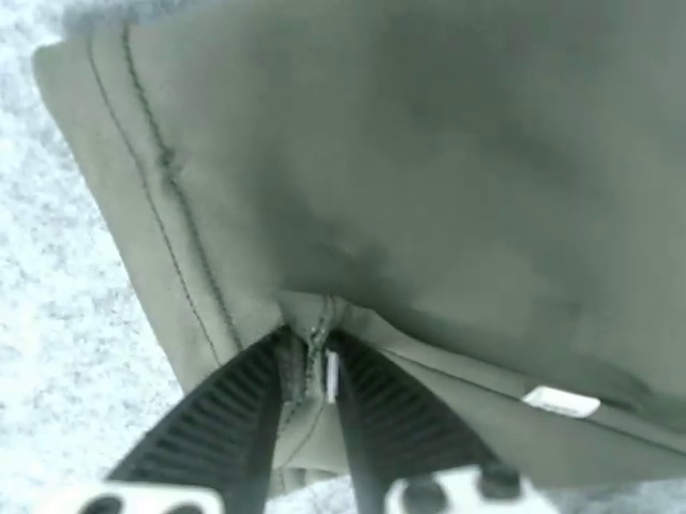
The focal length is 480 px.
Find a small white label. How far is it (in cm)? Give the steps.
Location: (561, 402)
Edges: (527, 394), (596, 410)
Apparent size = sqrt((596 - 527)**2 + (410 - 394)**2) = 71 px
Actual size ~ 2.3 cm
Distance = focal length * actual size / apparent size = 480 * 2.3 / 71 = 15.5 cm
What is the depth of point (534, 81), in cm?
11.3
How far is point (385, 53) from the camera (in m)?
0.108
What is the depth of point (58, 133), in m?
0.113
